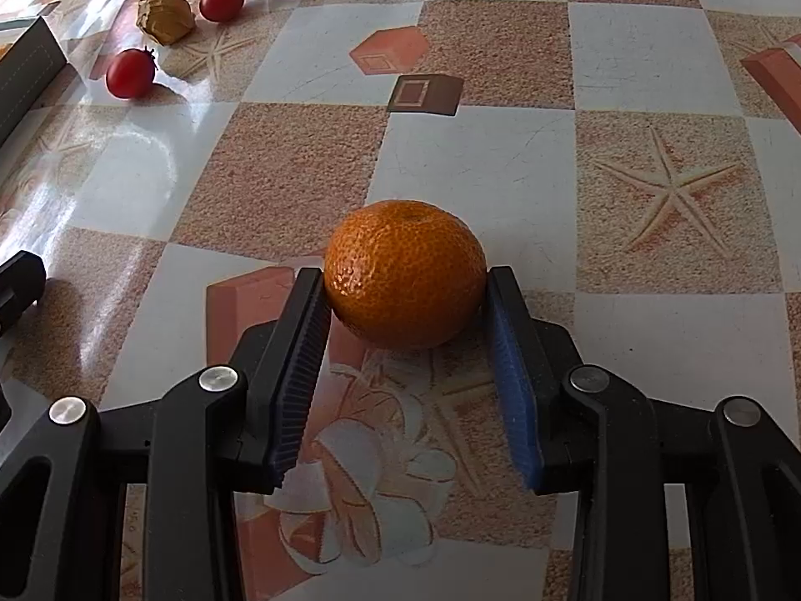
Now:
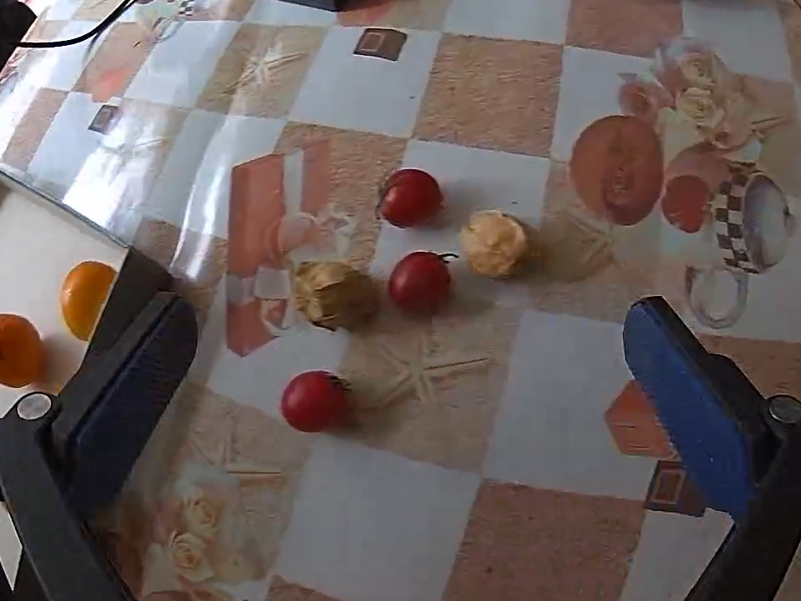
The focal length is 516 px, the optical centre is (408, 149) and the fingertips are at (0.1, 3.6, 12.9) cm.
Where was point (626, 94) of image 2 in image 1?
out of view
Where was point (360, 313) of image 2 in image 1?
[181, 33]
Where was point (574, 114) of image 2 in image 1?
out of view
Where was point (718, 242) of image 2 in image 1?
out of view
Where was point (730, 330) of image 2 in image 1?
out of view
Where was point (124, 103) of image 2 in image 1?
out of view
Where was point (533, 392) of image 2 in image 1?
[292, 47]
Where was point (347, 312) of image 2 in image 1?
[171, 31]
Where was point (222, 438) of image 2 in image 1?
[63, 130]
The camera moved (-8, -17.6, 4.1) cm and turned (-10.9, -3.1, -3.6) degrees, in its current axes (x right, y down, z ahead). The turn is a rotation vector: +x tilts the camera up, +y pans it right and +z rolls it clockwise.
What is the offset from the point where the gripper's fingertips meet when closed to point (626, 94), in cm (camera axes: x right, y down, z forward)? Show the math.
In image 1: out of view, so can't triangulate
Estimated depth ≈ 22.7 cm
Right of the camera ≈ 10.3 cm
Down from the camera ≈ -2.6 cm
Offset = (right, down, depth) - fingertips = (10.3, -2.6, 22.7) - (0.1, 3.6, 12.9) = (10.2, -6.2, 9.8) cm
Between the fingers? no
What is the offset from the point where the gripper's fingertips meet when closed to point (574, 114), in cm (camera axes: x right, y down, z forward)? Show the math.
In image 1: out of view, so can't triangulate
Estimated depth ≈ 22.6 cm
Right of the camera ≈ 7.6 cm
Down from the camera ≈ -1.6 cm
Offset = (right, down, depth) - fingertips = (7.6, -1.6, 22.6) - (0.1, 3.6, 12.9) = (7.5, -5.2, 9.7) cm
Between the fingers? no
